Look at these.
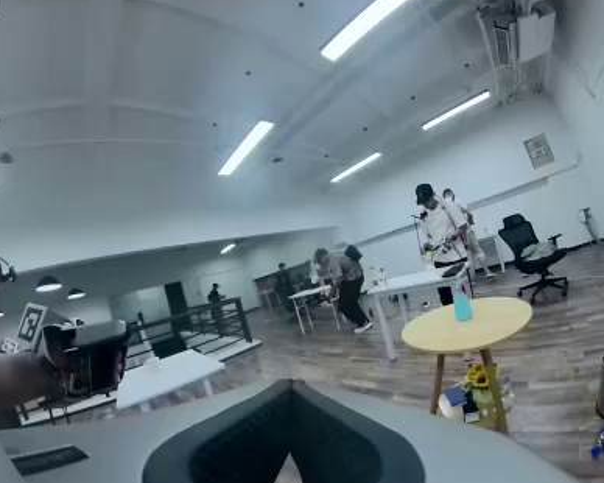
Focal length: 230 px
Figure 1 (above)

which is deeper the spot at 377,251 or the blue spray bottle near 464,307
The spot at 377,251
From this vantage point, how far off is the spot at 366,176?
671 centimetres
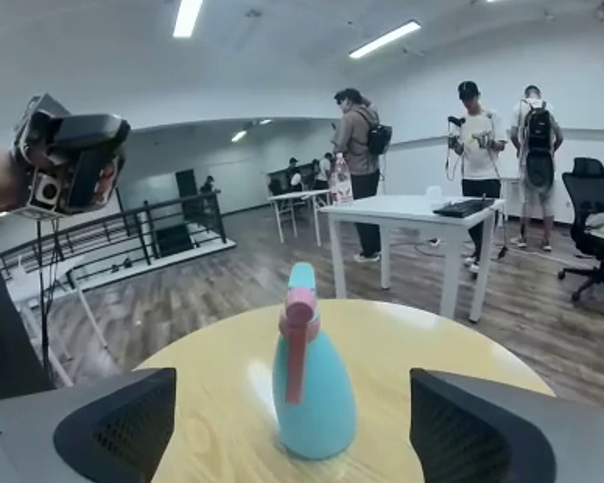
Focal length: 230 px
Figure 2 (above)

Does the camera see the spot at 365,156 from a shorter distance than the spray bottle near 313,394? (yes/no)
No
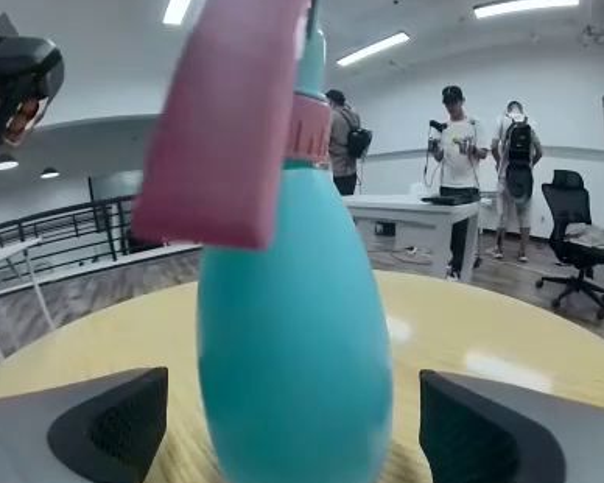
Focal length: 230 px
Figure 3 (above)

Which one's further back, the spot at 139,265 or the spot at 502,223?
The spot at 139,265
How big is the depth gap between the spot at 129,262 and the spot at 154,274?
47 centimetres
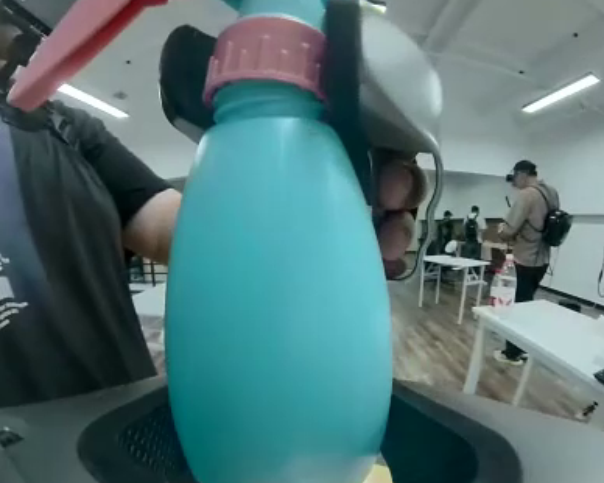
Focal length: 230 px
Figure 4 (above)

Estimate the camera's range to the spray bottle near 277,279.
8 centimetres
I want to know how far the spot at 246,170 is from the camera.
8 centimetres
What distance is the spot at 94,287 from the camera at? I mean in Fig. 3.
235 centimetres
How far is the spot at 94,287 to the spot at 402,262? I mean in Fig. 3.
388 centimetres
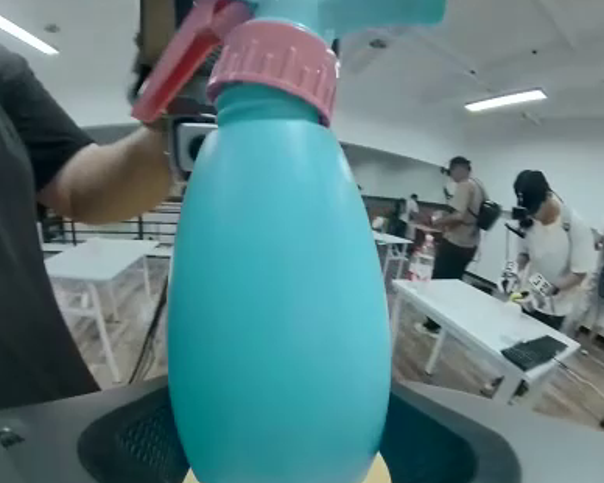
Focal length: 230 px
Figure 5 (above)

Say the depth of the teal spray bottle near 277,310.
9 centimetres
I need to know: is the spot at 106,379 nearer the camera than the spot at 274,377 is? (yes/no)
No
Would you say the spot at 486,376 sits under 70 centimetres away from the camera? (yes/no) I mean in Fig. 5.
No
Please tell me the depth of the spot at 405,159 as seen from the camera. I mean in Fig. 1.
582 centimetres
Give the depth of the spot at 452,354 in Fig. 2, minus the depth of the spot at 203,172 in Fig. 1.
-444 centimetres
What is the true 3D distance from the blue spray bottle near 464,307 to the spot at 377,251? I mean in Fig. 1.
607 centimetres
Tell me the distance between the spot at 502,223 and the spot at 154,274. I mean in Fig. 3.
463 centimetres
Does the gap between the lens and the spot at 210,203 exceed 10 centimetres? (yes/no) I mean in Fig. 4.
No
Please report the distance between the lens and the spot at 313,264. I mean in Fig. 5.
8 centimetres
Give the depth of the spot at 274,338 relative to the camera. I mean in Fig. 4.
7 centimetres
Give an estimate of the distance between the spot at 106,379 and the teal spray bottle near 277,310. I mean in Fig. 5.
194 centimetres
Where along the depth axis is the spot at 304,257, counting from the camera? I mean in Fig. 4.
8 centimetres
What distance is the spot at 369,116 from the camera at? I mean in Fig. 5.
420 centimetres
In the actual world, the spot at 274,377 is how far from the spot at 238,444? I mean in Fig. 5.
4 centimetres
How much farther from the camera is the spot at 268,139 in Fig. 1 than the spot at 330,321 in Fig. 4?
443 centimetres
